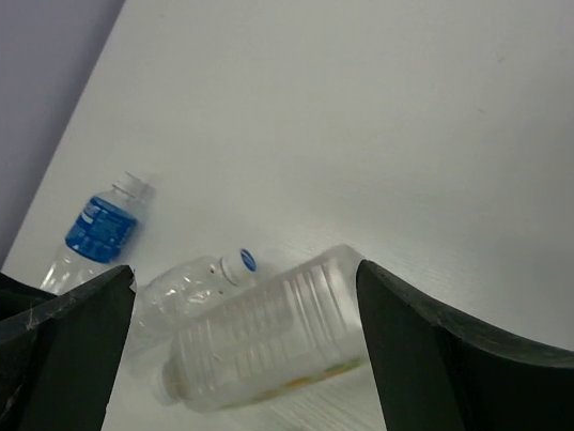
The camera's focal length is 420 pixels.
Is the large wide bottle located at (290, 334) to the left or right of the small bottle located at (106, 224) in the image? Right.
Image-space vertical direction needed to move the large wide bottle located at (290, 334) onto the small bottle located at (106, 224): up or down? Up.
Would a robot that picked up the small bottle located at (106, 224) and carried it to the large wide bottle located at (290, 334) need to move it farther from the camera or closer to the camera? Closer.
